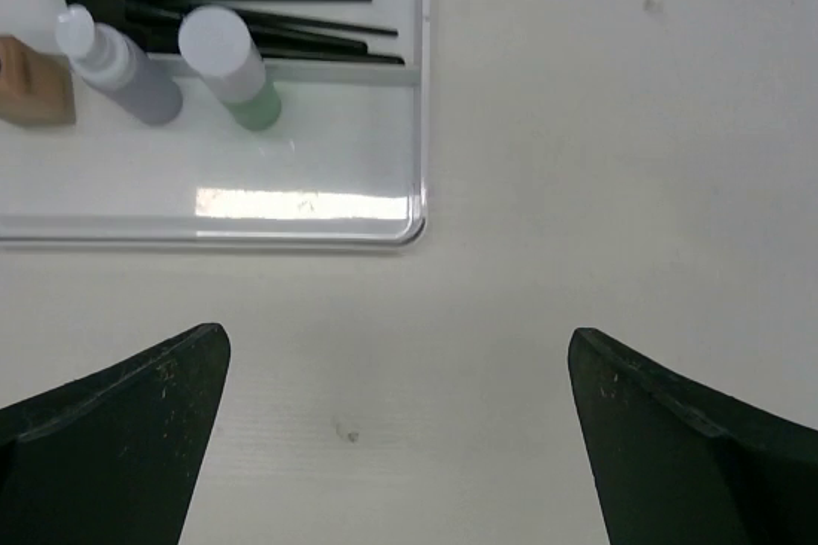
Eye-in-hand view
Q: In the approach direction, what's the distance between the fingertips and the beige bottle located at (26, 82) in cm? No need to be exact.
A: 18 cm from the fingertips.
Q: Which is nearer the gripper: the green-white bottle located at (232, 64), or the white tray located at (321, 173)?
A: It would be the green-white bottle.
Q: Tell me the gap between the fingertips and the grey bottle located at (116, 64). (Unit: cm) No need to be exact.
A: 21 cm from the fingertips.
Q: Horizontally speaking, is the beige bottle located at (26, 82) right of the tool tip?
A: no
